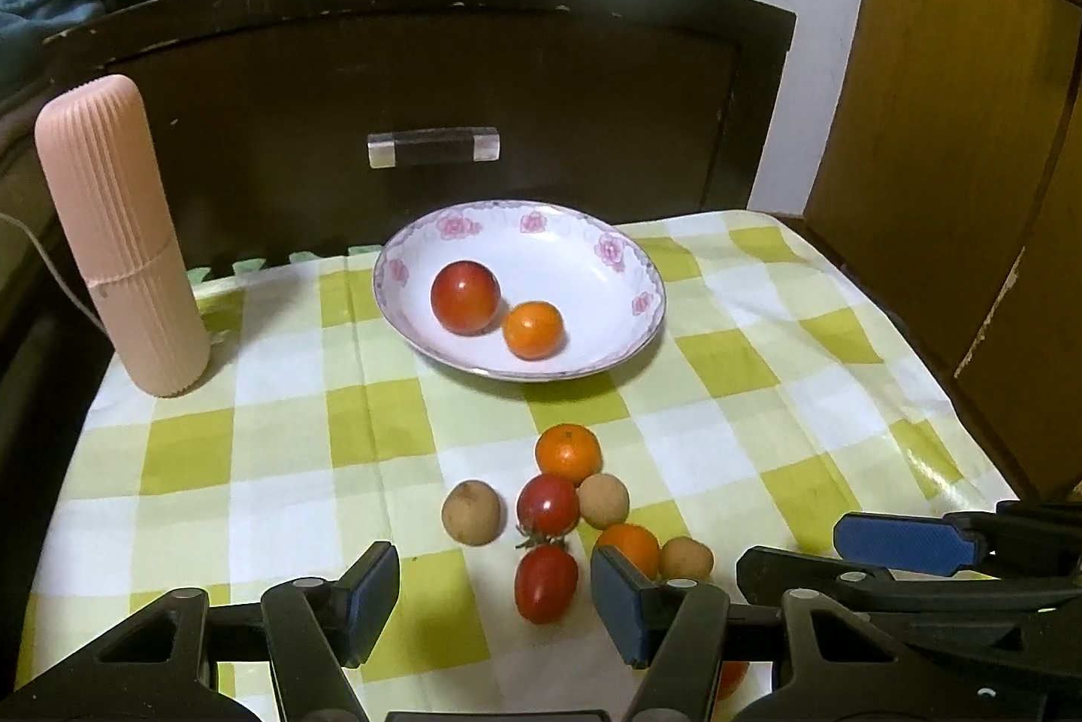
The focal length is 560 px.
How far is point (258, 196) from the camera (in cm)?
36.5
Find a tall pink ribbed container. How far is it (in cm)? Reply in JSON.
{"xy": [122, 235], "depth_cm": 22.1}
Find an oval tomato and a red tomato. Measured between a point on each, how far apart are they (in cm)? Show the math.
Oval tomato: at (545, 583), depth ~ 23.2 cm
Red tomato: at (463, 296), depth ~ 32.4 cm
Offset in the image plane ~ 14.9 cm
Depth offset = 32.4 - 23.2 = 9.2 cm
Straight-line distance = sqrt(offset in the image plane**2 + depth offset**2) = sqrt(14.9**2 + 9.2**2) = 17.5 cm
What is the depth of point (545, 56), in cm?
32.8
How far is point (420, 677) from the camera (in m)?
0.22
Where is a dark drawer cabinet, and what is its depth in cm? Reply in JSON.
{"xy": [433, 144], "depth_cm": 35.0}
